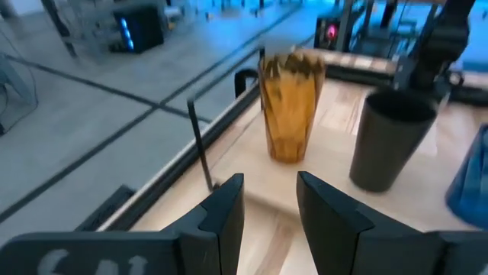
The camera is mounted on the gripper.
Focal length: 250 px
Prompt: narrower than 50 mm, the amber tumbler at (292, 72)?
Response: no

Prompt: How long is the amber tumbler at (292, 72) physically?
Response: 16.5 cm

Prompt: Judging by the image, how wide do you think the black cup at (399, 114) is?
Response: 6.7 cm

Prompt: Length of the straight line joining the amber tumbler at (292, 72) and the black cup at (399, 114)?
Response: 15.0 cm

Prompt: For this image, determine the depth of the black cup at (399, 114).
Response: 31.1 cm

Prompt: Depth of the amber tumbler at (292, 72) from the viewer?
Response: 35.7 cm

